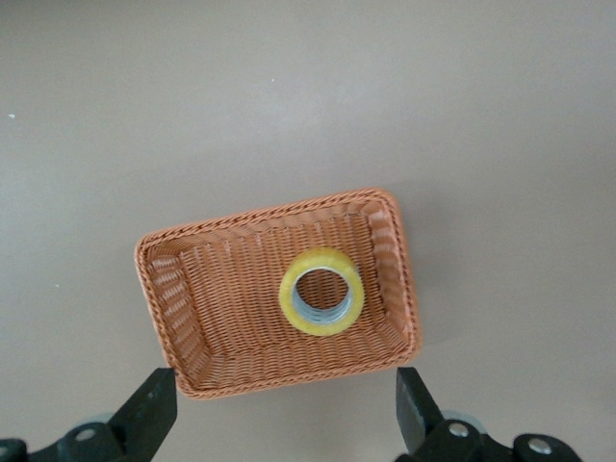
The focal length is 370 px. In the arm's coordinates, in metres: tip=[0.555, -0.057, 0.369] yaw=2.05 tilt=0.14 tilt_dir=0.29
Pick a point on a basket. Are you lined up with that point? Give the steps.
Basket: pixel (192, 290)
Spot straight below the gripper: (310, 223)
Gap right in the picture ≈ -0.173 m
Gap up in the picture ≈ -0.096 m
Picture right, in the arm's axes = (cos(yaw), sin(yaw)) = (cos(2.05), sin(2.05)) = (-0.461, 0.887)
Picture up, in the arm's axes = (-sin(yaw), cos(yaw)) = (-0.887, -0.461)
Move = gap right * picture right + gap up * picture up = -0.173 * (-0.461, 0.887) + (-0.096) * (-0.887, -0.461) = (0.165, -0.109) m
Target = tip + move = (0.555, -0.057) + (0.165, -0.109) = (0.720, -0.166) m
Length of the move = sqrt(0.165^2 + (-0.109)^2) = 0.198 m
Lined up (within 0.02 m)? 0.198 >= 0.02, so no
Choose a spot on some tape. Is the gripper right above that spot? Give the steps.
Tape: pixel (321, 292)
Spot straight below the gripper: (310, 223)
Gap right in the picture ≈ 0.015 m
Gap up in the picture ≈ -0.100 m
Picture right, in the arm's axes = (cos(yaw), sin(yaw)) = (cos(2.05), sin(2.05)) = (-0.461, 0.887)
Picture up, in the arm's axes = (-sin(yaw), cos(yaw)) = (-0.887, -0.461)
Move = gap right * picture right + gap up * picture up = 0.015 * (-0.461, 0.887) + (-0.100) * (-0.887, -0.461) = (0.082, 0.059) m
Target = tip + move = (0.555, -0.057) + (0.082, 0.059) = (0.637, 0.002) m
Length of the move = sqrt(0.082^2 + 0.059^2) = 0.101 m
Lined up (within 0.02 m)? 0.101 >= 0.02, so no
